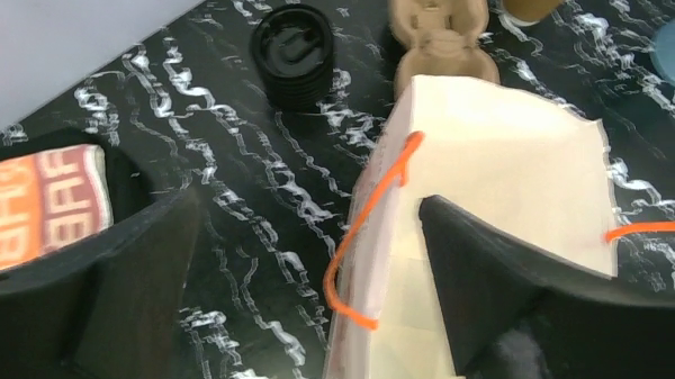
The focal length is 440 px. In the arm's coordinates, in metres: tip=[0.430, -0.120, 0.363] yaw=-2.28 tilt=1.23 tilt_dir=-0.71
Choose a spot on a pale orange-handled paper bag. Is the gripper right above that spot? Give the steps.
Pale orange-handled paper bag: pixel (503, 152)
Where the gripper would land: (314, 280)
Error right in the image ≈ 0.113 m
Error up in the image ≈ 0.056 m
Image right, in the arm's axes = (cos(yaw), sin(yaw)) = (cos(-2.28), sin(-2.28)) = (-0.651, -0.759)
Image up, in the arm's axes = (-sin(yaw), cos(yaw)) = (0.759, -0.651)
Move = error right × image right + error up × image up = 0.113 × (-0.651, -0.759) + 0.056 × (0.759, -0.651) = (-0.031, -0.122) m
New position = tip + move = (0.430, -0.120) + (-0.031, -0.122) = (0.399, -0.242) m
Distance to move = √((-0.031)² + (-0.122)²) = 0.126 m
Lined up (within 0.02 m)? 0.126 ≥ 0.02, so no
